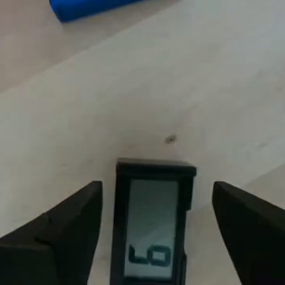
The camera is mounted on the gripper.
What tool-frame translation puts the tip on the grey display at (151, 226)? I'd say 0.003 meters to the left, 0.012 meters down and 0.009 meters back.
